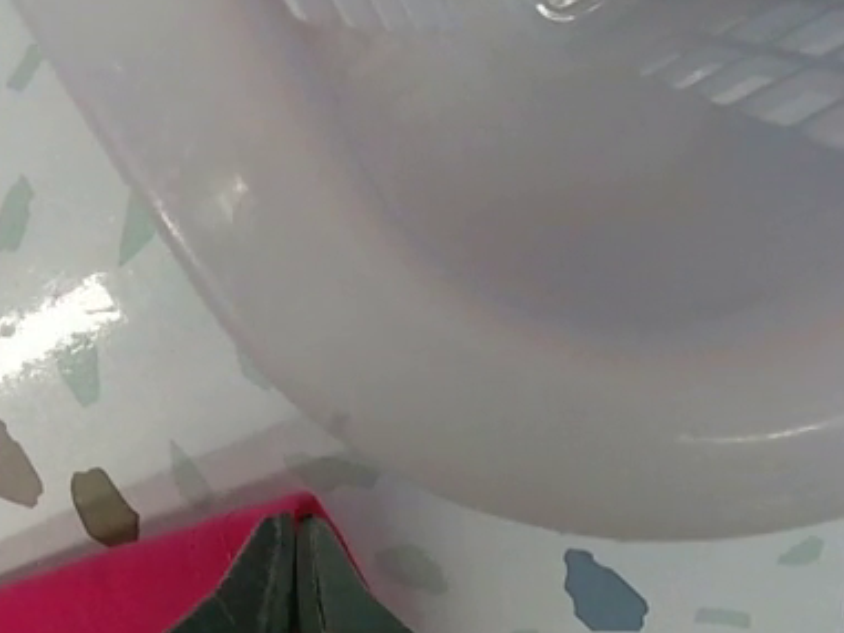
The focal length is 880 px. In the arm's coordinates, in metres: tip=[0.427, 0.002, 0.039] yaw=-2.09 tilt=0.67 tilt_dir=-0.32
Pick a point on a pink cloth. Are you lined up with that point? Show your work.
Pink cloth: pixel (76, 620)
Where the gripper would land if it went straight down: (318, 492)
Offset right in the picture ~ -0.052 m
Offset up in the picture ~ -0.030 m
Picture right, in the arm's axes = (cos(yaw), sin(yaw)) = (cos(-2.09), sin(-2.09)) = (-0.496, -0.868)
Picture up, in the arm's axes = (-sin(yaw), cos(yaw)) = (0.868, -0.496)
Move = offset right * picture right + offset up * picture up = -0.052 * (-0.496, -0.868) + (-0.030) * (0.868, -0.496) = (0.000, 0.060) m
New position = tip + move = (0.427, 0.002) + (0.000, 0.060) = (0.427, 0.062) m
Distance to move = sqrt(0.000**2 + 0.060**2) = 0.060 m
Lined up (within 0.02 m)? 0.060 >= 0.02, so no
